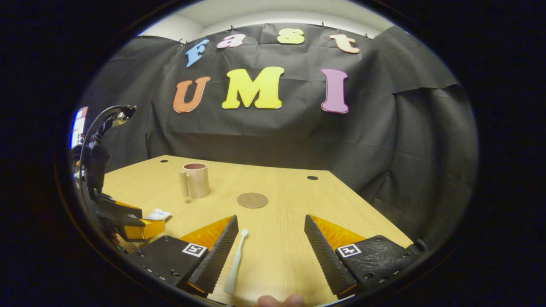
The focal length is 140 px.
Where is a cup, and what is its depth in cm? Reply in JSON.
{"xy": [194, 173], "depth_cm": 32.8}
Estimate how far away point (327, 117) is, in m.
0.660
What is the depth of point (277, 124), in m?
0.703
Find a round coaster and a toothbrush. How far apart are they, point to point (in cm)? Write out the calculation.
Round coaster: pixel (253, 201), depth ≈ 38.5 cm
Toothbrush: pixel (245, 235), depth ≈ 23.0 cm
Gap across the image ≈ 3.1 cm
Depth gap = 38.5 − 23.0 = 15.5 cm
Straight-line distance = √(gap across the image² + depth gap²) = √(3.1² + 15.5²) = 15.8 cm
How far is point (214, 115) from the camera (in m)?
0.731
